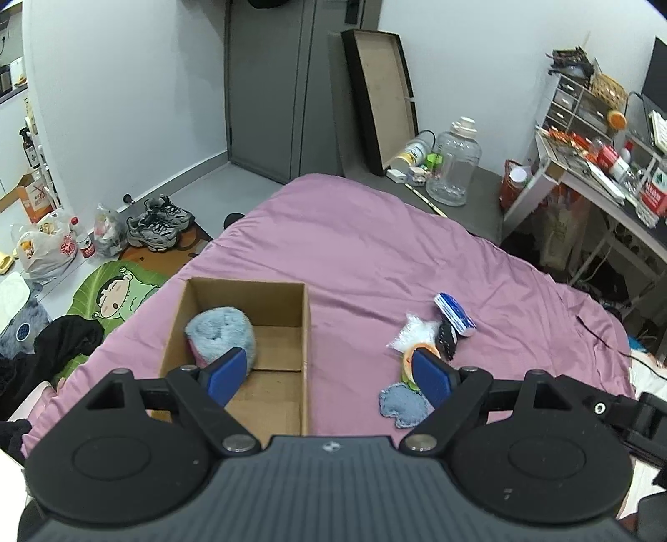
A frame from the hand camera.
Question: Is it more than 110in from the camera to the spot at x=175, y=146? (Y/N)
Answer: N.

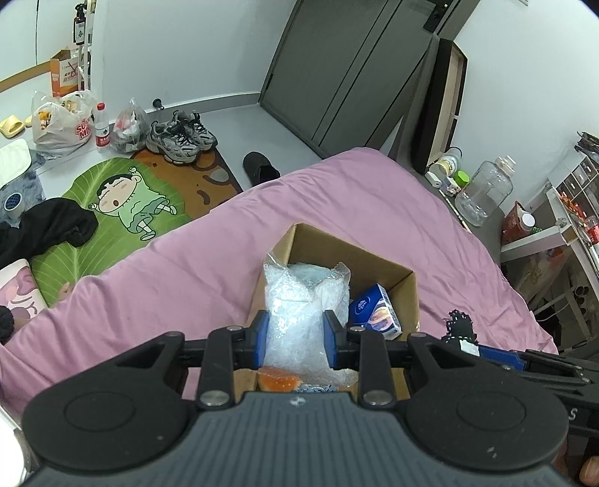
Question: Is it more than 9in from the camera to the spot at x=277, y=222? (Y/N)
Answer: Y.

